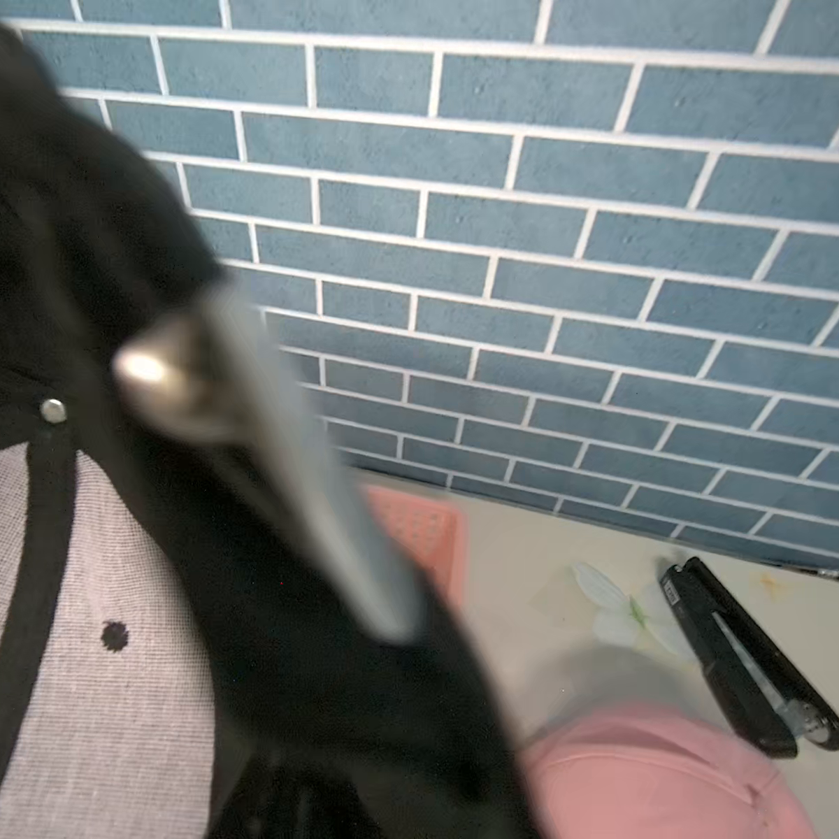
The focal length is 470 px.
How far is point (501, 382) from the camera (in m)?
0.470
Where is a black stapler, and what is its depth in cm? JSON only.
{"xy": [749, 653], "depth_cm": 39.7}
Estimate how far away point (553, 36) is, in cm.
30.2
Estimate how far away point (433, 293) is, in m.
0.435
